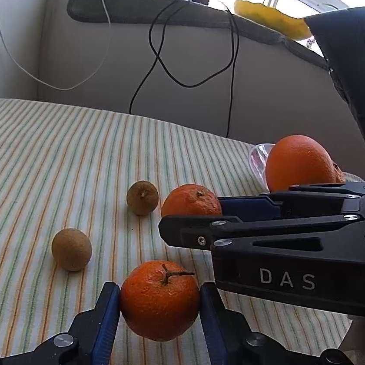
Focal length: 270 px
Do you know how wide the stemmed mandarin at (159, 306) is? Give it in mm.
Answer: about 33mm
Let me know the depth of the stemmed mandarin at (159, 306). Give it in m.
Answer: about 0.104m
